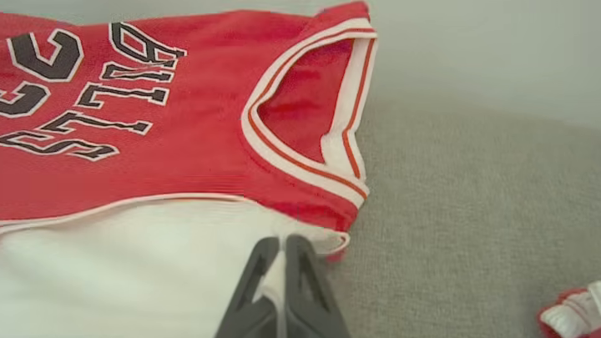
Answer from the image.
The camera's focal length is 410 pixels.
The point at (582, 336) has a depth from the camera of 16.8 centimeters.
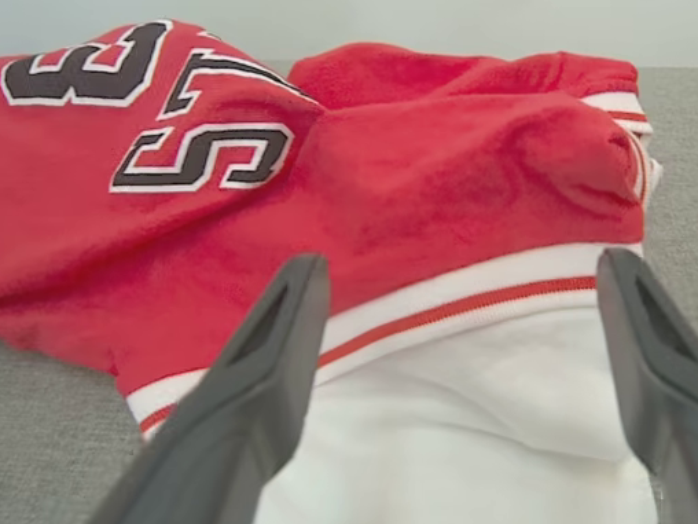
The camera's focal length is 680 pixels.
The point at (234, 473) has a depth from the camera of 7.9 centimeters.
